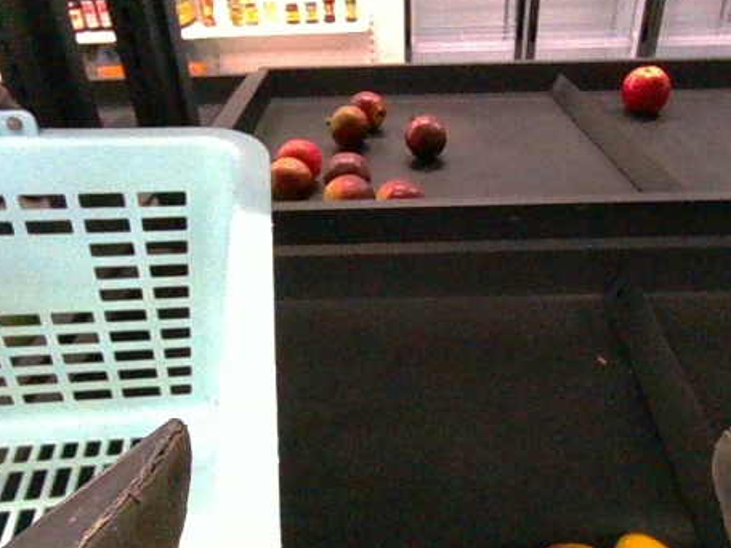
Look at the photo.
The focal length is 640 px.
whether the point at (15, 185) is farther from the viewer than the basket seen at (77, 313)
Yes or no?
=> no
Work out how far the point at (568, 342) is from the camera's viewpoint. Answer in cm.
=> 73.4 centimeters
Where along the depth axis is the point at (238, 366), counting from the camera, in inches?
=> 9.5 inches
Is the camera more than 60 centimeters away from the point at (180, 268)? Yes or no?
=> no
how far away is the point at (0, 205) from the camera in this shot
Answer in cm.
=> 35.8 centimeters
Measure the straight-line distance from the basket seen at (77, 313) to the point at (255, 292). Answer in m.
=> 0.185 meters
